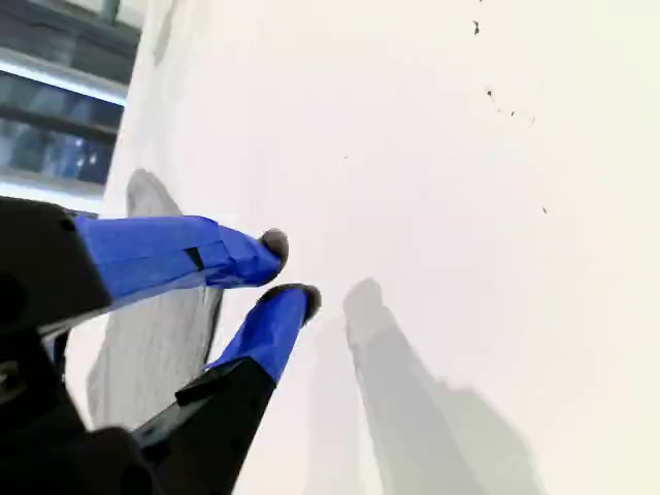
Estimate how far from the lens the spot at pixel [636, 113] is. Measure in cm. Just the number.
9.3
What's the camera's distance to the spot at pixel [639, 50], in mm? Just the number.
94
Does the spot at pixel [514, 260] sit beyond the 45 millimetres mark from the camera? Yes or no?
yes
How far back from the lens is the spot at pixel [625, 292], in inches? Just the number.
3.5
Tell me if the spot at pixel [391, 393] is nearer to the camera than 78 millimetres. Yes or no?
no
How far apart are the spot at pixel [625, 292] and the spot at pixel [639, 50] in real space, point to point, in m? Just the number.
0.049
